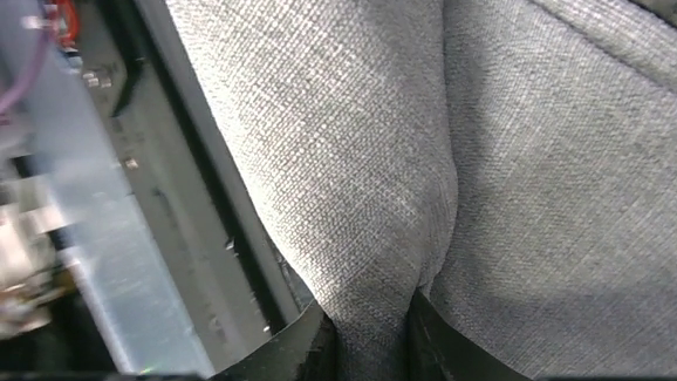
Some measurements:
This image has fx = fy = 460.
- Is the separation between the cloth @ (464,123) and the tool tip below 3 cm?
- no
